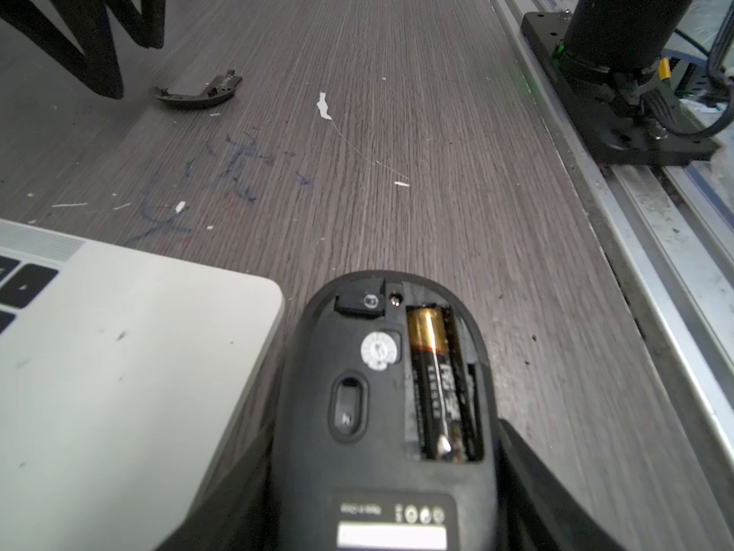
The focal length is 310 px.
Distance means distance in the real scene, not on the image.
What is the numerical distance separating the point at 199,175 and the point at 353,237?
96 mm

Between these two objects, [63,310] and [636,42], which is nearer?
[63,310]

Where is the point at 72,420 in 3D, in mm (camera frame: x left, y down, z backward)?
(92, 42, -102)

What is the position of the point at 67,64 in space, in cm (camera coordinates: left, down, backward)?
(15.0, -9.9, -15.7)

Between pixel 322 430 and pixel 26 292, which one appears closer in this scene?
pixel 322 430

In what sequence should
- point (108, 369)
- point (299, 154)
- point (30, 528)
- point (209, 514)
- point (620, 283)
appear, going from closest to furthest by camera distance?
point (209, 514)
point (30, 528)
point (108, 369)
point (620, 283)
point (299, 154)

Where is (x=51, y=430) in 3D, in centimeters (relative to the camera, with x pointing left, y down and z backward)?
(9.7, 4.5, -10.1)

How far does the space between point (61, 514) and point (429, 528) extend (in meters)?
0.100

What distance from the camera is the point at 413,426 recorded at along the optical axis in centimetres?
7.5

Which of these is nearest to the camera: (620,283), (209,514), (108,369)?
(209,514)

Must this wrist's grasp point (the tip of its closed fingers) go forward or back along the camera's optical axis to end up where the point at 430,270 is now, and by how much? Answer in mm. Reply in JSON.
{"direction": "forward", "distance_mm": 40}

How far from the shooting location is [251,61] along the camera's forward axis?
24.7cm

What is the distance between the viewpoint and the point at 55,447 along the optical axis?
9.8 cm

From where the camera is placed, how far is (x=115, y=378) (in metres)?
0.109

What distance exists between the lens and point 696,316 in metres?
0.123

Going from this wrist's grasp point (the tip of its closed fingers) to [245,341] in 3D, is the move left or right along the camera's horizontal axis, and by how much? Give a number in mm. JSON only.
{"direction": "left", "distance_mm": 48}

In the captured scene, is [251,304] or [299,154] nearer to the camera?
[251,304]

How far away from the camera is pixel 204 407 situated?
103 millimetres

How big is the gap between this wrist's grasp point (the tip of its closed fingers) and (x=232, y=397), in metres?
0.050

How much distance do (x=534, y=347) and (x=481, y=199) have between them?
7.8 cm

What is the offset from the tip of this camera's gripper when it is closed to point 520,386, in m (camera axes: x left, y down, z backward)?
(-0.052, -0.010, -0.014)

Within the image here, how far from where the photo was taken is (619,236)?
5.76 inches

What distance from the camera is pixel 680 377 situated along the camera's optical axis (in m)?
0.112

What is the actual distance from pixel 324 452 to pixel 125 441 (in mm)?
70

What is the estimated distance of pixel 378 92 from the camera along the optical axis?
0.721ft

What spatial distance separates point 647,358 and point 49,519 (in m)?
0.199

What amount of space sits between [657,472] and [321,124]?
22.0 cm
